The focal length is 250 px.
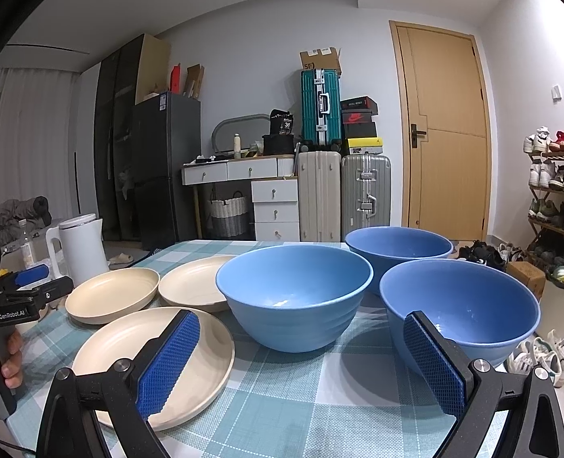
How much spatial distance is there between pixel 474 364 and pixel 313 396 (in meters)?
0.187

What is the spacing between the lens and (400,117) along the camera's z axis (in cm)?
209.3

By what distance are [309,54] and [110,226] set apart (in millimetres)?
3072

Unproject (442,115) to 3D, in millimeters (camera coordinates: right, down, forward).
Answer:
(1654, -1239, 2000)

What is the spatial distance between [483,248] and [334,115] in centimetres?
163.7

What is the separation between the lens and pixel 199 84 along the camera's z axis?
2429 mm

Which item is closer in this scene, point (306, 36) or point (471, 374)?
point (471, 374)

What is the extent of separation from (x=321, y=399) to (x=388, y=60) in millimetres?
2837

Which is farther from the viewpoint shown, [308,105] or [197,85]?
[197,85]

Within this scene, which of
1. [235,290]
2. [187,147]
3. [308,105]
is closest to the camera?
[235,290]

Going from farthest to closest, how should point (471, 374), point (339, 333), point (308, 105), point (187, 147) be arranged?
point (187, 147) > point (308, 105) > point (339, 333) > point (471, 374)

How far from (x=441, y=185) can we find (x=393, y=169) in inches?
21.55

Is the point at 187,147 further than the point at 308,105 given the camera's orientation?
Yes

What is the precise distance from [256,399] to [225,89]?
289.1 cm

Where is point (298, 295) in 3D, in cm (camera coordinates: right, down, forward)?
(2.5, 9.9, 35.6)

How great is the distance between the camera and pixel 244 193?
2282mm

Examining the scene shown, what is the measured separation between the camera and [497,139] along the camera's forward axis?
182.4cm

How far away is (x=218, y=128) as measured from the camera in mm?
2464

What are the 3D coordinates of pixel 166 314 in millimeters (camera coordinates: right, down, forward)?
(-165, 117, 305)

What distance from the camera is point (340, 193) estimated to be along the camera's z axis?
187.4 cm

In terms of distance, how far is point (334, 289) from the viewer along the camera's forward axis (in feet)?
1.054

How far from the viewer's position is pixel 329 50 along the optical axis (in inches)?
71.31

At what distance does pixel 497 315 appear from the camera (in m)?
0.184
